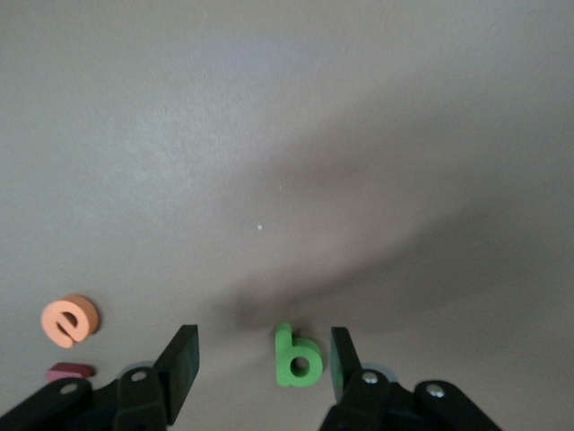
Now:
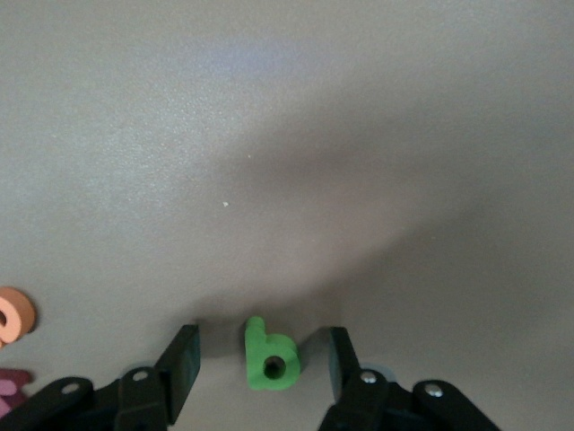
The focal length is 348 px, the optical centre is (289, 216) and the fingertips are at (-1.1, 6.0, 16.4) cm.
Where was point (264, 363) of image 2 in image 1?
[291, 363]
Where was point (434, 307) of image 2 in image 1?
[442, 308]
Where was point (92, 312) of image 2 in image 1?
[145, 316]
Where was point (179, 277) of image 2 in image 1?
[217, 285]
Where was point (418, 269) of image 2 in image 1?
[427, 272]
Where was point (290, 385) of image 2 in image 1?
[313, 382]
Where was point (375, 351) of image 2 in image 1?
[388, 350]
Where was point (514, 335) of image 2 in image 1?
[517, 333]
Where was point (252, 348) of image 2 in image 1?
[280, 350]
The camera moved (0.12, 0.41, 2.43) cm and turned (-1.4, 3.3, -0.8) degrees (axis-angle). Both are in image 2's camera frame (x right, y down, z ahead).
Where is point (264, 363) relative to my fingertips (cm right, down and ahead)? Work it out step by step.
Match in image 1: (291, 363)
Lens distortion: small, but the point shifts too little to triangulate reliably
Estimated depth ~ 15.6 cm
Right of the camera = (x - centre x) * depth / focal length = (264 - 289) * 15.6 / 348 = -1.1 cm
Down from the camera = (y - centre y) * depth / focal length = (363 - 216) * 15.6 / 348 = 6.6 cm
Offset = (right, down, depth) - fingertips = (-1.1, 6.6, 15.6) - (-1.1, 6.0, 16.4) = (0.0, 0.6, -0.8) cm
If I closed now, would that point be between the fingertips? yes
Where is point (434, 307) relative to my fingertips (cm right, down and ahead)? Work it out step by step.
Match in image 1: (442, 308)
Lens distortion: small
Without the rotation = (442, 308) rotated by (1.4, -3.3, 0.8) degrees = (417, 299)
Parallax in x = 417 - 434 = -17 px
Pixels from centre = 417 - 289 = 128 px
Depth = (focal length * move right - pixels from centre * move ahead) / parallax = (348 * 0.12 - 128 * 2.43) / (-17) = (41.76 - 311.04) / (-17) = -269.28 / (-17) = 15.8 cm
Right of the camera = (x - centre x) * depth / focal length = (434 - 289) * 15.8 / 348 = 6.6 cm
Down from the camera = (y - centre y) * depth / focal length = (307 - 216) * 15.8 / 348 = 4.1 cm
Offset = (right, down, depth) - fingertips = (6.6, 4.1, 15.8) - (-1.1, 6.0, 16.4) = (7.7, -1.9, -0.6) cm
If I closed now, would that point be between the fingertips? no
